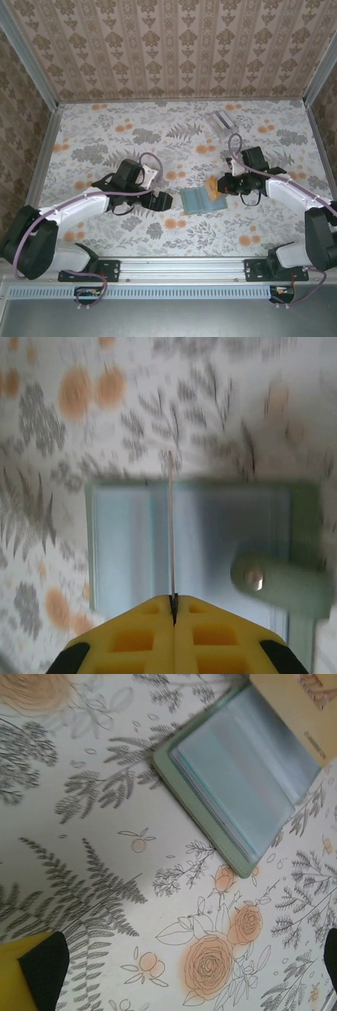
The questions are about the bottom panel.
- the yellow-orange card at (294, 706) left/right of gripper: right
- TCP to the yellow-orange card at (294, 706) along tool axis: 0.140 m
